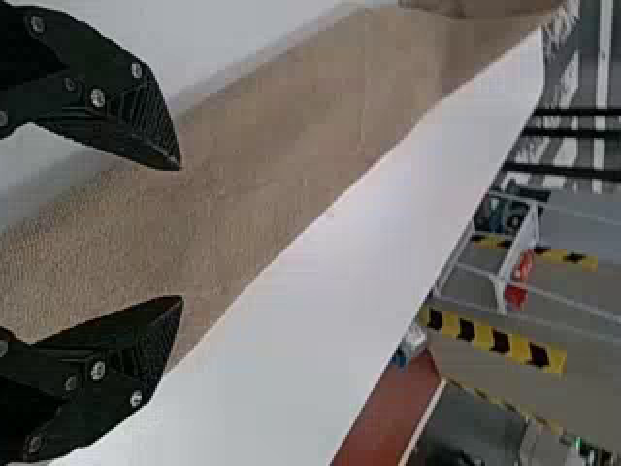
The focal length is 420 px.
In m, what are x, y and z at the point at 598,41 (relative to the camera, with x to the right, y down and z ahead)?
(3.277, -2.176, 4.572)

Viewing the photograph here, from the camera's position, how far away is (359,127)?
1.510 feet

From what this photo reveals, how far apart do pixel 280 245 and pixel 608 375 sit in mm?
2039

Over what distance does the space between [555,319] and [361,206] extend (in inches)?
78.38

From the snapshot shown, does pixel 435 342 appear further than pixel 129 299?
Yes

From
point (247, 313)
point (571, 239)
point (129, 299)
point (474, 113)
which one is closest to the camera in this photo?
point (129, 299)

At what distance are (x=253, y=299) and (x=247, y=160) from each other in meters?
0.140

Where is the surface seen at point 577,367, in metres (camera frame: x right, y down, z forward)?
(1.240, 0.627, 1.882)

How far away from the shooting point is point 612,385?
1.784m

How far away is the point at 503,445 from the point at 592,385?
3.549 meters

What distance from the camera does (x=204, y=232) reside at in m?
0.347

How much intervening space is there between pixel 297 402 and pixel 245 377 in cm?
10.0

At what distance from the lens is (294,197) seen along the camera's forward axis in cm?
40.7

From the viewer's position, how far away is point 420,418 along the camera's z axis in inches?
112.14

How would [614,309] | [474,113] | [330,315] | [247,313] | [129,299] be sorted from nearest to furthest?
[129,299], [247,313], [330,315], [474,113], [614,309]

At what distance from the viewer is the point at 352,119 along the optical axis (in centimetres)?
45.0

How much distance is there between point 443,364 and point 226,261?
8.689ft

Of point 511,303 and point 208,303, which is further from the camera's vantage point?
point 511,303

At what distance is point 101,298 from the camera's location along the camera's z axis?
305 mm

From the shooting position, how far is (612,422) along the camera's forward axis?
6.505ft

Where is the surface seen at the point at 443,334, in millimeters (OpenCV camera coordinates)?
(761, 582, 2370)

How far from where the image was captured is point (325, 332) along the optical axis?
1.684ft

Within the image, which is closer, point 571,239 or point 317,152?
point 317,152
